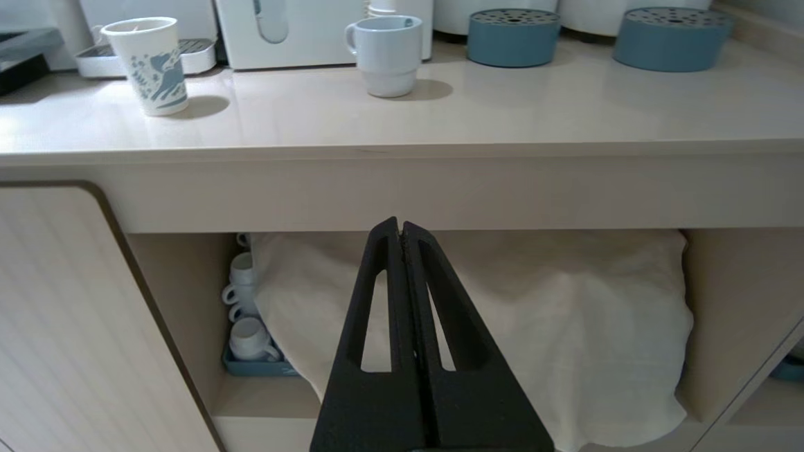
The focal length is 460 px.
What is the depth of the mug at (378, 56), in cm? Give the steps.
Real size ≈ 7.3 cm
Edges: (354, 56), (419, 56)
Apparent size = 419 - 354 = 65 px
Depth = focal length × real size / apparent size = 460 × 7.3 / 65 = 51.7 cm
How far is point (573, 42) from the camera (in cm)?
68.8
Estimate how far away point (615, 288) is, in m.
0.701
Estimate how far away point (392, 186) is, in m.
0.469
